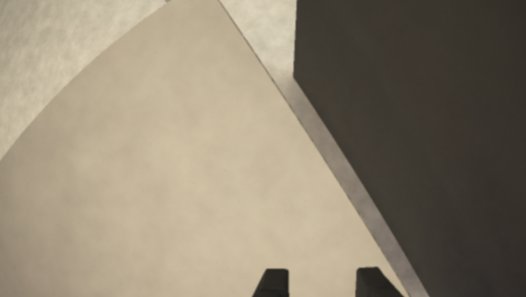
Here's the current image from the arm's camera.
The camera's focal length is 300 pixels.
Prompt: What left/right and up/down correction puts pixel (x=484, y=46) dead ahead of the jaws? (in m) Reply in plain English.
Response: 0.131 m right and 0.141 m up in the gripper's frame.

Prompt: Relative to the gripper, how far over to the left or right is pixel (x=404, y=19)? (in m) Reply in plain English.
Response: It comes to 0.094 m right.

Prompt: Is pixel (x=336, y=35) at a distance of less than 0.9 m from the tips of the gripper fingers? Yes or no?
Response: yes

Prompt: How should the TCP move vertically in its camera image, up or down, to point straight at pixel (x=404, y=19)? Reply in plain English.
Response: Up, toward pixel (x=404, y=19).

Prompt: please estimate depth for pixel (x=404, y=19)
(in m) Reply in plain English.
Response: The camera is 0.263 m from pixel (x=404, y=19).

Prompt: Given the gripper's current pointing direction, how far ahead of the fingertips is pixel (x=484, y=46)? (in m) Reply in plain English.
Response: It's 0.068 m.

